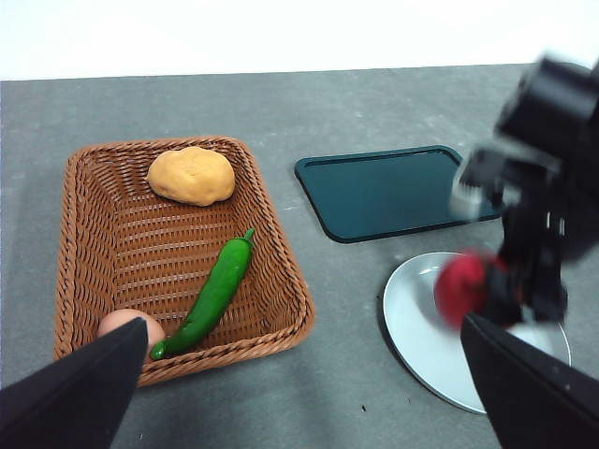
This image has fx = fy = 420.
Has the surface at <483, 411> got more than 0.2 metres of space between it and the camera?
Yes
